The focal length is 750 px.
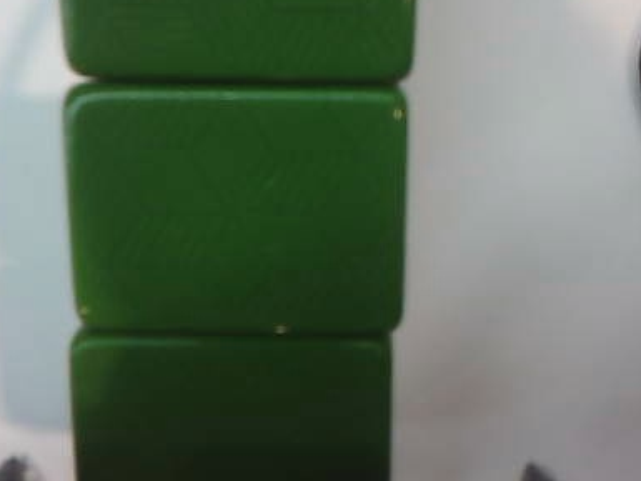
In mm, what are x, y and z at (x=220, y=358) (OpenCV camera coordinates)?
(-13, 16, 102)

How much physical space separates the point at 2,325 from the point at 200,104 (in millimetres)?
82

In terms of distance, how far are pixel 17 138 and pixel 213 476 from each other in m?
0.075

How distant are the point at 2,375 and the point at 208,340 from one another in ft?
0.239

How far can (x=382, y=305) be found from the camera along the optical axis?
99 mm

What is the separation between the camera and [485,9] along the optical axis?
0.433ft

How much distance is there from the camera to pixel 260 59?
9.2cm

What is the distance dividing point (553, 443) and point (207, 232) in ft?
0.296

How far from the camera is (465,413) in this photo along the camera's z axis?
5.93 inches

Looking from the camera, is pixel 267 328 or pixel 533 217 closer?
pixel 267 328

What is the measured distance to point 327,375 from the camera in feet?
0.335

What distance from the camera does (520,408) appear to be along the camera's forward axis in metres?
0.150

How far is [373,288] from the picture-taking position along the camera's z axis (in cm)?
9.9

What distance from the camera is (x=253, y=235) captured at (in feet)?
0.321

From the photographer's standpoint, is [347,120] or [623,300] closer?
[347,120]

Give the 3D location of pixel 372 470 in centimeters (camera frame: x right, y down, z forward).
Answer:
(0.7, 3.1, 10.5)

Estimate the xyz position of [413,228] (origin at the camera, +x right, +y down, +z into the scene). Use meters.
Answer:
(0.018, -0.002, 0.142)

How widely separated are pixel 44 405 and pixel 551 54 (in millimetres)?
119

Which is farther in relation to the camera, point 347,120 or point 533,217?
point 533,217

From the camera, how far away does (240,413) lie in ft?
0.342

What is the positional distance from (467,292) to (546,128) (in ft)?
0.112
